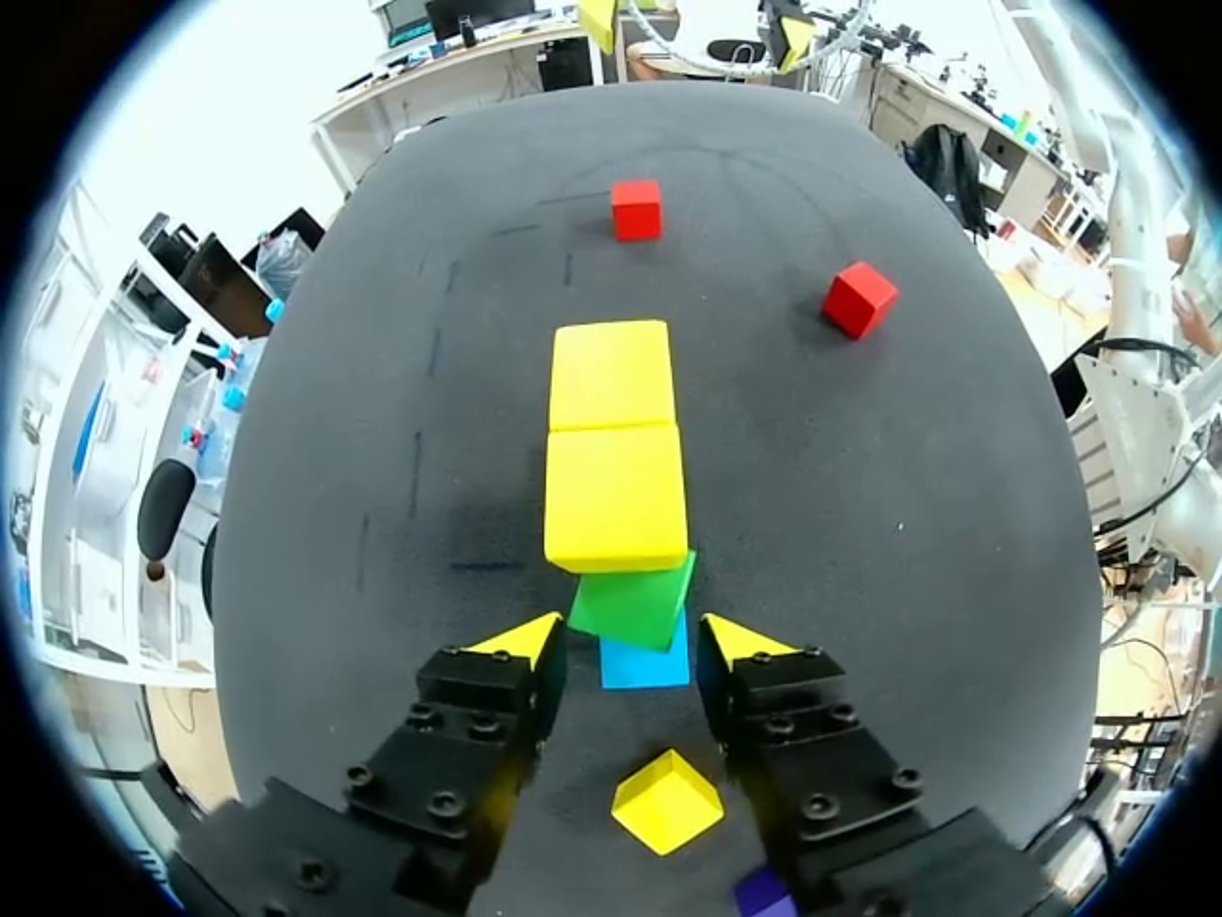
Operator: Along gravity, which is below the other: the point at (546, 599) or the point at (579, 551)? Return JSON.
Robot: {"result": "point at (546, 599)"}
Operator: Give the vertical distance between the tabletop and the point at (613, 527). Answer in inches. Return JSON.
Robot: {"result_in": 3.5}
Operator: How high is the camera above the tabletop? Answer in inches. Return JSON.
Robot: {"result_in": 6.8}
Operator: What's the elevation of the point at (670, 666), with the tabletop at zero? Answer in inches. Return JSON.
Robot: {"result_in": 1.2}
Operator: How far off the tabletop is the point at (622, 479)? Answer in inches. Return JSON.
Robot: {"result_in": 3.5}
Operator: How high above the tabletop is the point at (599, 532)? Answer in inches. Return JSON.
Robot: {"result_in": 3.5}
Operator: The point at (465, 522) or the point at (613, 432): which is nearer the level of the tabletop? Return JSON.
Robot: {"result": "point at (465, 522)"}
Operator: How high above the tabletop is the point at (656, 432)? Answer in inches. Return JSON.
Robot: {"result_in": 3.5}
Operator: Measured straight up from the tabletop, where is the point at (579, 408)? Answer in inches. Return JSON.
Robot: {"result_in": 3.5}
